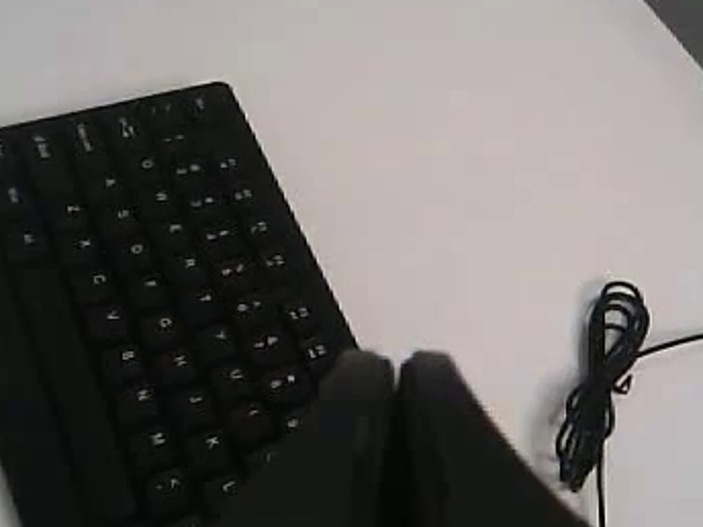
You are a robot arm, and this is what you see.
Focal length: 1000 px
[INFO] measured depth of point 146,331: 42.0 centimeters.
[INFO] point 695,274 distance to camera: 51.6 centimeters.
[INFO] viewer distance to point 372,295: 47.1 centimeters.
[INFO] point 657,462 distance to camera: 45.5 centimeters.
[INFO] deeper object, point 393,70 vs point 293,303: Point 393,70.
